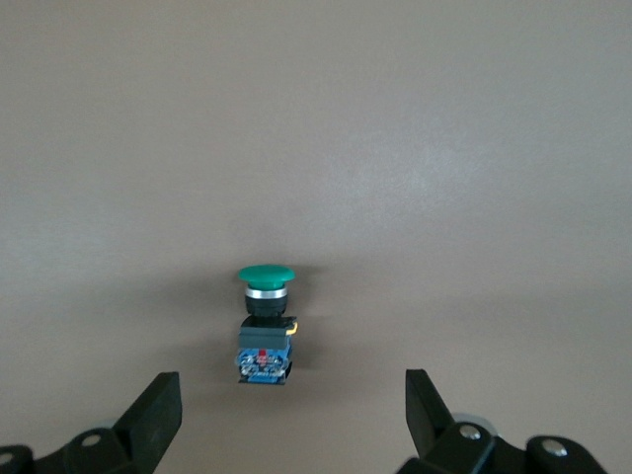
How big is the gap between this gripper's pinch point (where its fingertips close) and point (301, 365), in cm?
12.6

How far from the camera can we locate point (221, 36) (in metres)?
0.277

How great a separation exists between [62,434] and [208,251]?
0.185m

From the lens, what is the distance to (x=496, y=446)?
0.100 metres

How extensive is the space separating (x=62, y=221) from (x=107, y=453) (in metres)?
0.246

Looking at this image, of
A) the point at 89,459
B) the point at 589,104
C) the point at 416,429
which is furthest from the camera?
the point at 589,104

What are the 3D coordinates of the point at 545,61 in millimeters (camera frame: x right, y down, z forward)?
(161, -126, 268)

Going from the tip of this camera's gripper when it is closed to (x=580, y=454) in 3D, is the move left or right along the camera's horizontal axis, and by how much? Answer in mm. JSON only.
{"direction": "right", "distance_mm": 75}

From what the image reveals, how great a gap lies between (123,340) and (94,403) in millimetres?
56

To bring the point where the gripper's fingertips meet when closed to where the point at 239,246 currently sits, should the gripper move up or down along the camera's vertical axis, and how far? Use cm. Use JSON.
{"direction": "up", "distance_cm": 5.4}

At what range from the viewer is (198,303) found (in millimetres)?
286

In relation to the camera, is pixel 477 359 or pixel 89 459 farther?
pixel 477 359

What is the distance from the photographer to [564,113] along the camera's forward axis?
10.60 inches

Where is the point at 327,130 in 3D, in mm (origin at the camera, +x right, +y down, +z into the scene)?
(7, -78, 277)

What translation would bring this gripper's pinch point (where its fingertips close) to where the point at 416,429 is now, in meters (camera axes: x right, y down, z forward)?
(0.045, 0.006, -0.033)

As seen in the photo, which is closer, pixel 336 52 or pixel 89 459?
pixel 89 459

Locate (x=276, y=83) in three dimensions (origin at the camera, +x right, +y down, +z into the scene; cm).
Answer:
(-3.0, -11.3, 27.7)

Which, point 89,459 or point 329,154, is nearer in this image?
point 89,459

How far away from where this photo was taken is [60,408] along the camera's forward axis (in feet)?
0.962

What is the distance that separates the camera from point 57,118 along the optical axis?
0.934 ft

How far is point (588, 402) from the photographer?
10.89 inches

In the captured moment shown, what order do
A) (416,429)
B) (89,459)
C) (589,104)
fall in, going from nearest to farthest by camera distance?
(89,459) → (416,429) → (589,104)

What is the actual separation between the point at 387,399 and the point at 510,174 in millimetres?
187

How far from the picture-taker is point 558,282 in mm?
274

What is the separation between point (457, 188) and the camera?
0.275 metres

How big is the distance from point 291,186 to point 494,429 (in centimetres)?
23.2

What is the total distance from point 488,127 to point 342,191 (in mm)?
114
